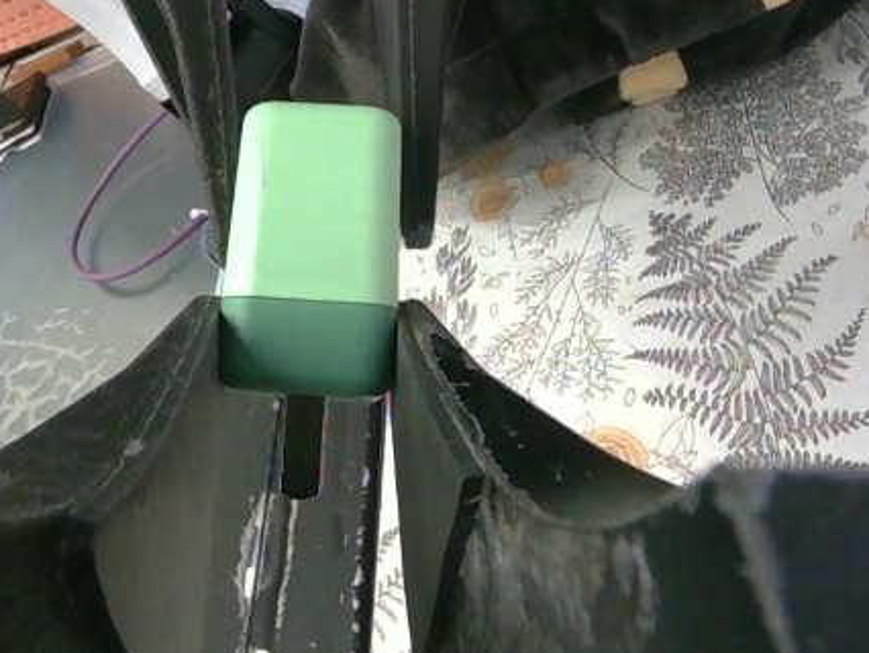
Q: will need to grip the plug, how wide is it
A: For the plug, the width is 26 mm.
Q: I'd like the real length of the plug, please.
A: At full length, the plug measures close to 45 mm.
